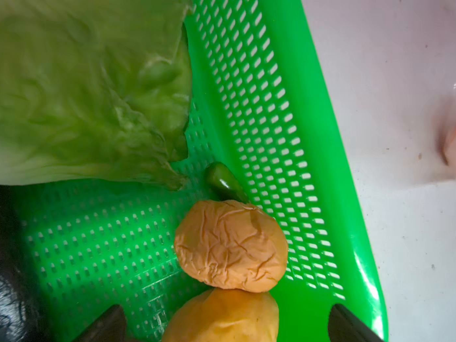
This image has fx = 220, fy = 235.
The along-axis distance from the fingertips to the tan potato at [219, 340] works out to 0.028 m.
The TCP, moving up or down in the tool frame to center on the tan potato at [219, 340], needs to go 0.059 m down.
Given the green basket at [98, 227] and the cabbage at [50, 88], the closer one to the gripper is the cabbage.
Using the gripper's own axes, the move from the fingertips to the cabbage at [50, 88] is 0.066 m to the left, 0.084 m up and 0.032 m forward.
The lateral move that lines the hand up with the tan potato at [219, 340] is 0.004 m to the left.
